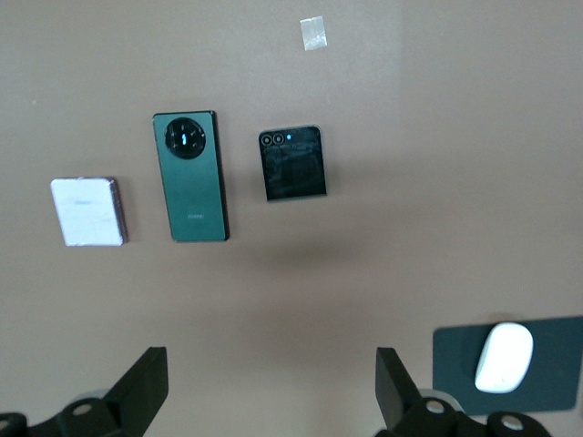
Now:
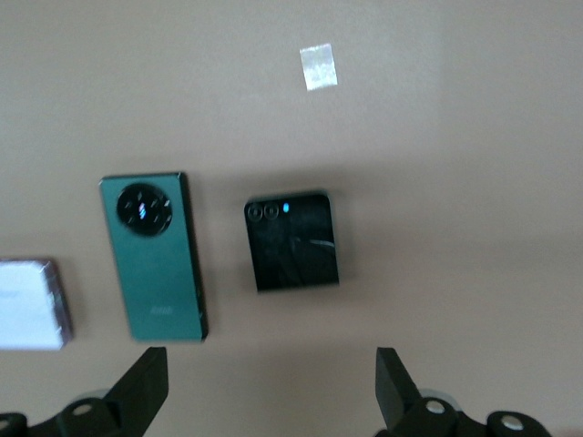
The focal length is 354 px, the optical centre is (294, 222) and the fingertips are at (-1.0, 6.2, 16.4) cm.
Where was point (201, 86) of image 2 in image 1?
[228, 46]
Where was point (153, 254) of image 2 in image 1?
[190, 172]
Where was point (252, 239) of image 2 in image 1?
[264, 160]
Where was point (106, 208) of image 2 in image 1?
[156, 138]
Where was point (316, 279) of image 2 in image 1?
[309, 191]
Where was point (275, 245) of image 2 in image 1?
[280, 164]
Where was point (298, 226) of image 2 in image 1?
[297, 150]
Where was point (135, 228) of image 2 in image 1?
[178, 152]
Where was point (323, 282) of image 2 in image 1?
[315, 193]
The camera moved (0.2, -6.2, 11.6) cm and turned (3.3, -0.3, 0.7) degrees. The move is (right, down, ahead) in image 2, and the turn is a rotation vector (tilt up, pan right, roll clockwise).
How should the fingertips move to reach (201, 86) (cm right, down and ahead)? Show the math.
In image 1: (228, 46)
Lens distortion: small
Without the rotation = (228, 46) rotated by (-3.3, 0.3, -0.7) degrees = (230, 72)
Shift in x = 230 - 201 = 29 px
Pixels from centre = 230 - 294 = -64 px
Depth = (focal length × move right - pixels from centre × move ahead) / shift = (354 × 0.2 - (-64) × 11.6) / 29 = (70.8 - (-742.4)) / 29 = 813.2 / 29 = 28.0 cm
Right of the camera = (x - centre x) × depth / focal length = (201 - 294) × 28.0 / 354 = -7.4 cm
Down from the camera = (y - centre y) × depth / focal length = (86 - 222) × 28.0 / 354 = -10.8 cm
Offset = (right, down, depth) - fingertips = (-7.4, -10.8, 28.0) - (-1.0, 6.2, 16.4) = (-6.4, -17.0, 11.6) cm
If I closed now, would that point be between the fingertips? no
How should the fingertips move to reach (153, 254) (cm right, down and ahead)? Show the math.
In image 1: (190, 172)
Lens distortion: small
Without the rotation = (190, 172) rotated by (-3.3, 0.3, -0.7) degrees = (192, 194)
Shift in y = 194 - 254 = -60 px
Pixels from centre = 194 - 222 = -28 px
Depth = (focal length × move down - pixels from centre × move ahead) / shift = (354 × (-6.2) - (-28) × 11.6) / (-60) = (-2194.8 - (-324.8)) / (-60) = -1870 / (-60) = 31.2 cm
Right of the camera = (x - centre x) × depth / focal length = (153 - 294) × 31.2 / 354 = -12.4 cm
Down from the camera = (y - centre y) × depth / focal length = (254 - 222) × 31.2 / 354 = 2.8 cm
Offset = (right, down, depth) - fingertips = (-12.4, 2.8, 31.2) - (-1.0, 6.2, 16.4) = (-11.4, -3.4, 14.8) cm
If I closed now, would that point be between the fingertips? no
